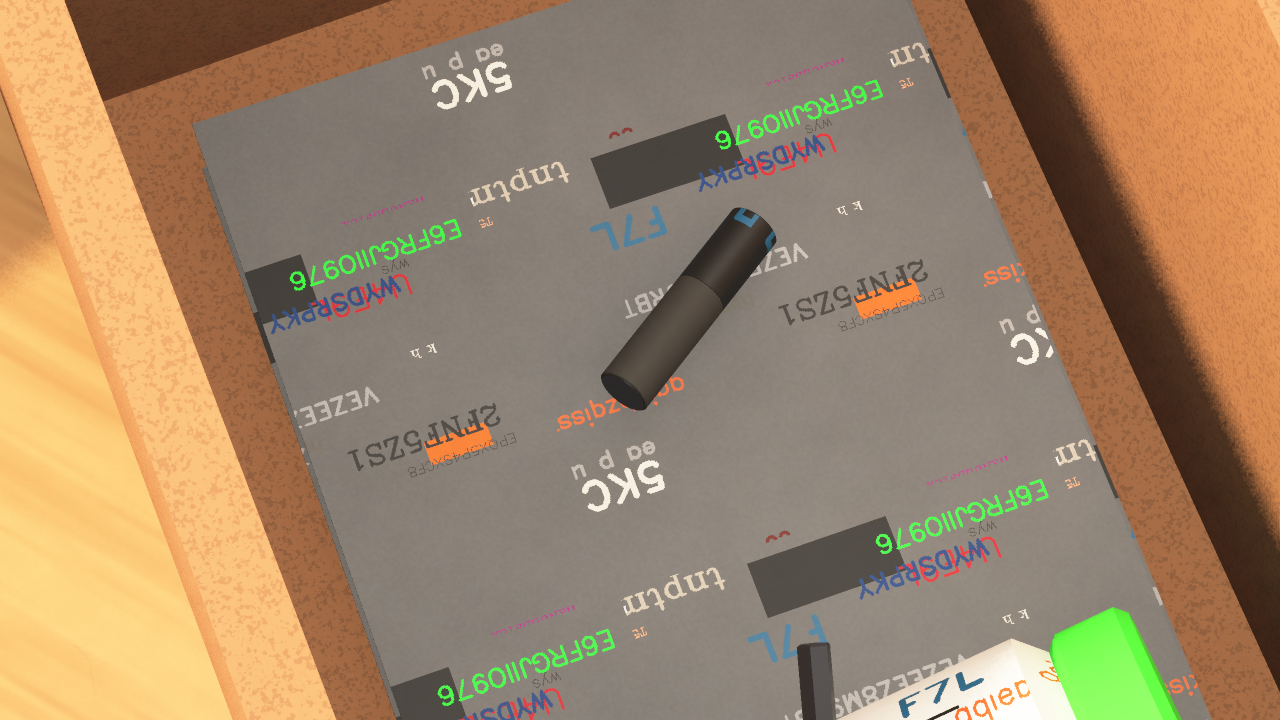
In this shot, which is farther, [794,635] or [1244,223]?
[794,635]

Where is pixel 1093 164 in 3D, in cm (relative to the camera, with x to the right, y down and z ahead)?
(8.6, -3.7, 78.2)

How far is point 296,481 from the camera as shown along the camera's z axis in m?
0.798

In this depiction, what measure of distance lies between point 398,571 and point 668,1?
4.99 inches

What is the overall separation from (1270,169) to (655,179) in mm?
155

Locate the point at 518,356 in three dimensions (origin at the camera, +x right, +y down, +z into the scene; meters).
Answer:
(-0.023, -0.001, 0.782)

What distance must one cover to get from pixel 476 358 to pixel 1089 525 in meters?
0.120

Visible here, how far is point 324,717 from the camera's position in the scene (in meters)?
0.611

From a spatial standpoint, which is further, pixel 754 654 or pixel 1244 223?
pixel 754 654

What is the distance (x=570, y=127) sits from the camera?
2.617 ft

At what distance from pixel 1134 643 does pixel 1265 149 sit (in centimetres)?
8.5

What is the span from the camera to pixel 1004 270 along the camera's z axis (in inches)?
31.07

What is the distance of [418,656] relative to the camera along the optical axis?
0.762 metres

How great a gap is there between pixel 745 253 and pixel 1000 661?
11.7 cm

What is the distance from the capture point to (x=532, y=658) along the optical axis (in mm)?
762

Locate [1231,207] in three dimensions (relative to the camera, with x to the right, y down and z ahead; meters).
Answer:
(0.101, -0.026, 0.705)

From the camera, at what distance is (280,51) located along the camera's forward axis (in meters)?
0.828

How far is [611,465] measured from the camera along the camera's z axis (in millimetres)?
775

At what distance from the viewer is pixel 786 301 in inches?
30.96

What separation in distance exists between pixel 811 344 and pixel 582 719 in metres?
0.085
